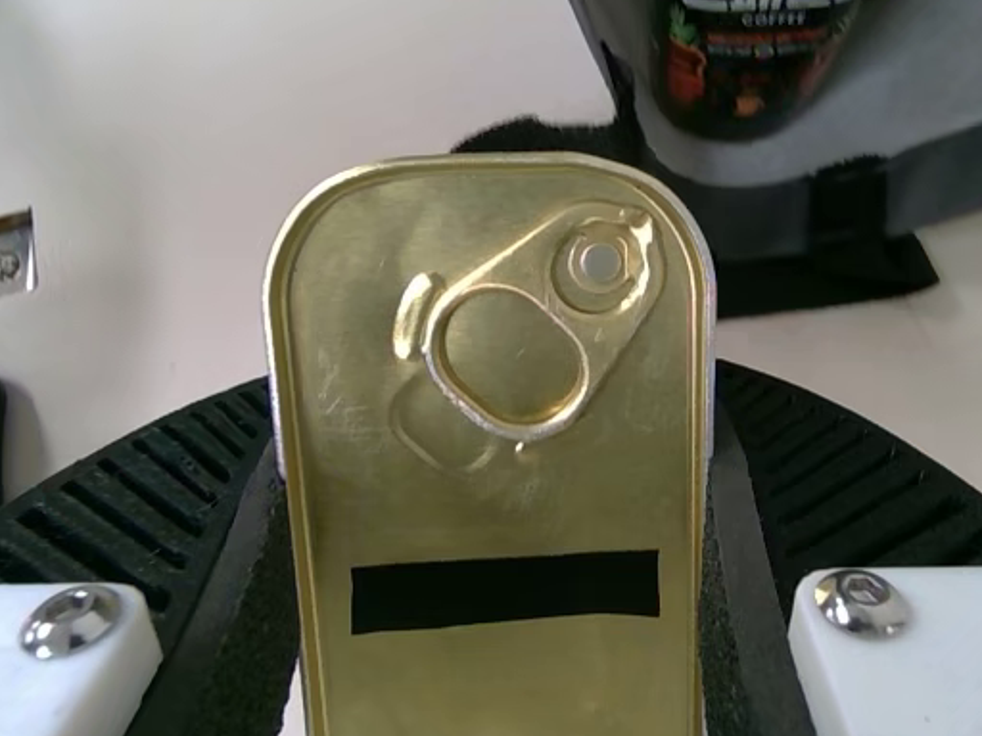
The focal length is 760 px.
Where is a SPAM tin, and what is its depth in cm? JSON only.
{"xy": [495, 493], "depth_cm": 9.3}
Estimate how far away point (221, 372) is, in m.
0.276
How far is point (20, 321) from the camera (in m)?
0.292
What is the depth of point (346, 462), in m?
0.091
